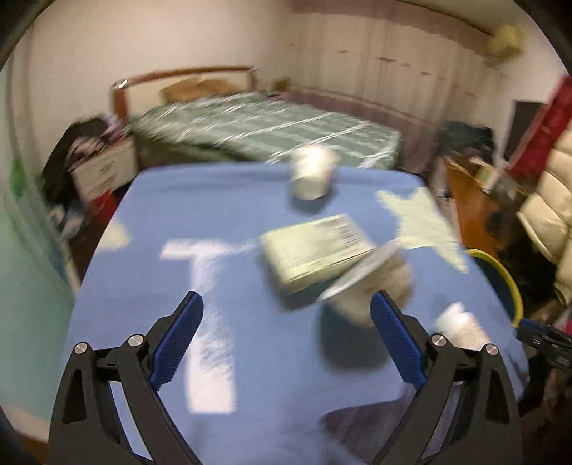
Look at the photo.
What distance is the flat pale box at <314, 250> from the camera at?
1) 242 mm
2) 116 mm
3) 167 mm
1
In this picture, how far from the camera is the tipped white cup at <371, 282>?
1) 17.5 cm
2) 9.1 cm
1
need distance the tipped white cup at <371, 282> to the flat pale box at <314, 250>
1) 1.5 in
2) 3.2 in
2
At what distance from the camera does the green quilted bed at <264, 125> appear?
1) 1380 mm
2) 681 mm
1
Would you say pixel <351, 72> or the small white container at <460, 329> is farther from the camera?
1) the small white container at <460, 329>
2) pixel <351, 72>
2
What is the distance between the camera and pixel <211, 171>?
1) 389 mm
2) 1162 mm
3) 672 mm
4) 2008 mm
1
